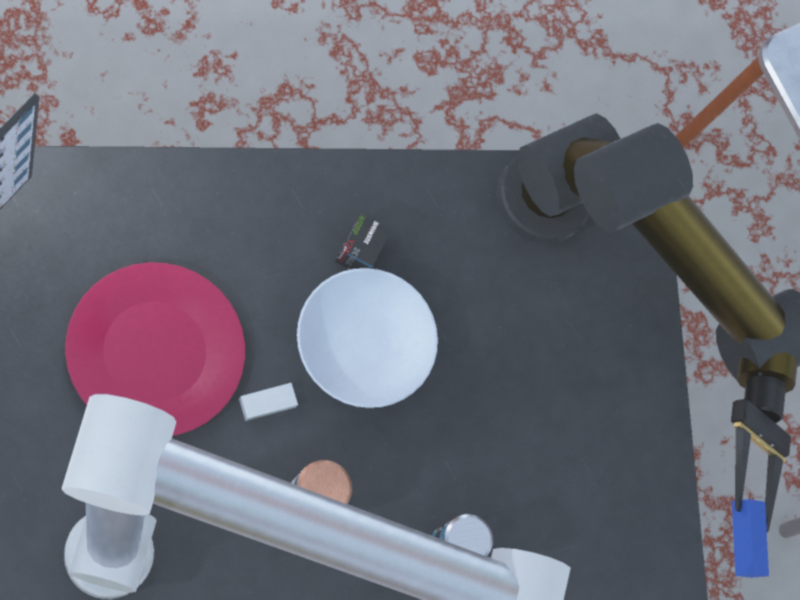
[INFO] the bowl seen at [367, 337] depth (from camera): 2.8 m.
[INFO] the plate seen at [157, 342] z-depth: 2.7 m.
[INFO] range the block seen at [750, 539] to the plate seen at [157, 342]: 0.9 m.
